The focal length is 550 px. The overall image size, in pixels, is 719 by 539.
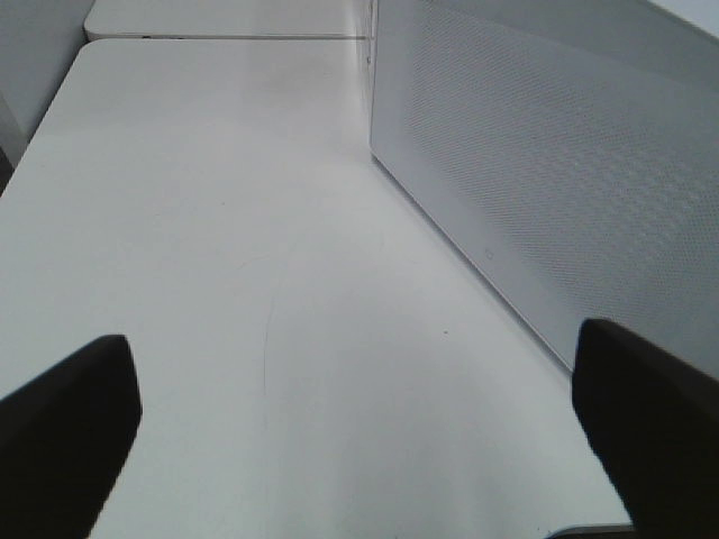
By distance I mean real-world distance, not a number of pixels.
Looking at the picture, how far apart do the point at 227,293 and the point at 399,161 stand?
0.629 ft

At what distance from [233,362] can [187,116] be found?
306 mm

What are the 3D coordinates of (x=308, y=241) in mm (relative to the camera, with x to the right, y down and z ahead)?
(-42, -3, 474)

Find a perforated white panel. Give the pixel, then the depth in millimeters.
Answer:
(539, 168), 342 millimeters

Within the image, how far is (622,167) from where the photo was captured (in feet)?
0.943

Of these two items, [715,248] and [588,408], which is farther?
[715,248]

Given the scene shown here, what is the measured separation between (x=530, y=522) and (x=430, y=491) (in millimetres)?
60

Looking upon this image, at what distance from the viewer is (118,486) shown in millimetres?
340

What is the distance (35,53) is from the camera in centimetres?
58.9

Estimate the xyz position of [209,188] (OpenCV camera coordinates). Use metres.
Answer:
(-0.138, -0.053, 0.516)

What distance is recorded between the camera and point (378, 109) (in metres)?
0.499

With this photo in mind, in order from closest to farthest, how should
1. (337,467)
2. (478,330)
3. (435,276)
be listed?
(337,467)
(478,330)
(435,276)

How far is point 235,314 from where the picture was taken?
0.424 metres

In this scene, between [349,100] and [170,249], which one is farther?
[349,100]

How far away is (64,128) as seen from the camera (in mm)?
573

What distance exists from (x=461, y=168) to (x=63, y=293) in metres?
0.322

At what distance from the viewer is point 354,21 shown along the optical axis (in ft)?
2.366

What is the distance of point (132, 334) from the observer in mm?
411
